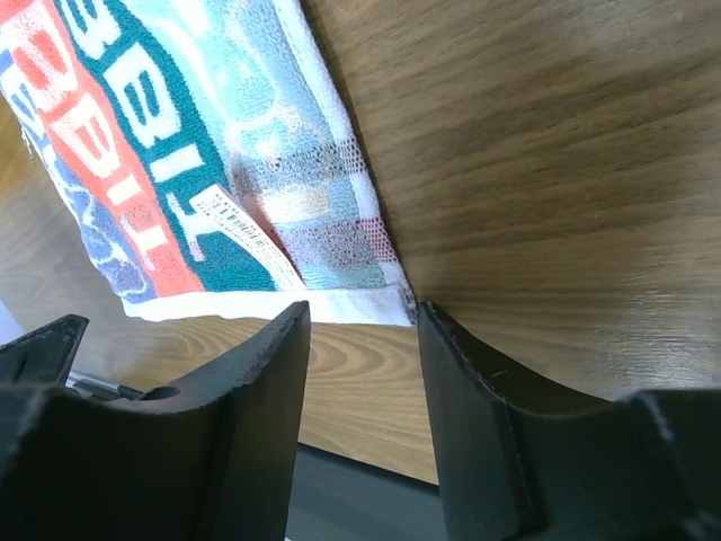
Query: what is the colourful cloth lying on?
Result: it's lying on a brown wood-grain surface.
Query: Find the distance between the towel at [170, 148] and the camera. (in millimeters)
Result: 189 millimeters
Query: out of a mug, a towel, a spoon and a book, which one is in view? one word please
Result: towel
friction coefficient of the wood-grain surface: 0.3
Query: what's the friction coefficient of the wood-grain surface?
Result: the wood-grain surface has a friction coefficient of 0.3.
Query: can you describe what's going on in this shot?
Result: a colourful patterned cloth with white lettering and a white edge is lying on a brown wood-grain surface. two dark gripper fingers reach in from the bottom, with one fingertip right by a corner of the cloth. there's also another dark object at the lower left.
